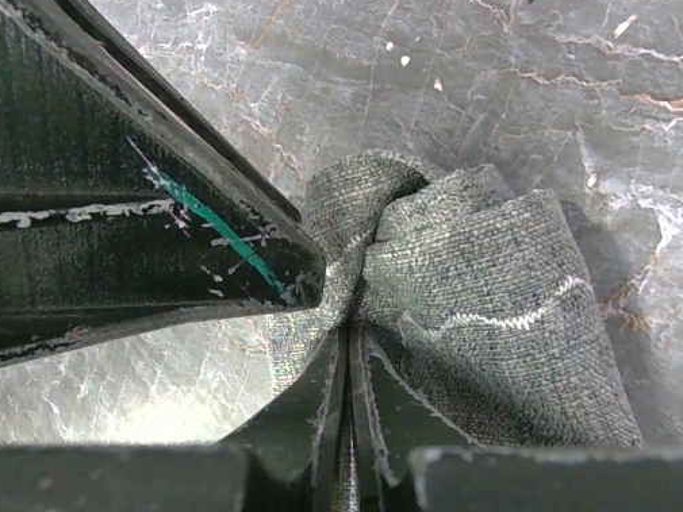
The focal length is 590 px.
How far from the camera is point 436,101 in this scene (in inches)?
6.14

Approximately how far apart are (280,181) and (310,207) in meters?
0.040

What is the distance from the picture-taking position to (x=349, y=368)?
11.4 centimetres

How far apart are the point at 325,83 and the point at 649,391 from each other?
12.1cm

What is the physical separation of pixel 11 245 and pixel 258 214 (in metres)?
0.040

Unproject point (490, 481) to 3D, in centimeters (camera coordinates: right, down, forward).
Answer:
(0.8, 1.2, 3.2)

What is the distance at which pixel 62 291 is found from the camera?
0.100 meters

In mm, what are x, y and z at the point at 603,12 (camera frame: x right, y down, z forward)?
(60, -56, 134)

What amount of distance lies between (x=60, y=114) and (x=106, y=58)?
0.036 feet

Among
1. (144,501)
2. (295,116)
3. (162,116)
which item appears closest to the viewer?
(144,501)

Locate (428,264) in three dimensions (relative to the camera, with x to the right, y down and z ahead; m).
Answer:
(0.019, 0.002, 0.128)

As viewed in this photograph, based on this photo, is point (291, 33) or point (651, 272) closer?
point (651, 272)

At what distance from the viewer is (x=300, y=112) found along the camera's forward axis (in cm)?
18.3

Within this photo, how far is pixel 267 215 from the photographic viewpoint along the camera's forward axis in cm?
10.8

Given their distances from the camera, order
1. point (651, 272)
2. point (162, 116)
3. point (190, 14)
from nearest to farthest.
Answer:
point (162, 116), point (651, 272), point (190, 14)

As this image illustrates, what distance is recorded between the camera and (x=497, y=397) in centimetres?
12.5

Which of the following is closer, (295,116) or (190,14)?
(295,116)

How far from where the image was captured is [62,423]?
23.9 cm

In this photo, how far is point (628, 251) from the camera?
0.125 meters

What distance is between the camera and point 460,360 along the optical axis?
0.127 m

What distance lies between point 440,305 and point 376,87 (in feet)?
0.236

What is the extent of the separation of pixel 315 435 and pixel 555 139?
9.4cm

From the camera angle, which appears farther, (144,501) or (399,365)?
(399,365)
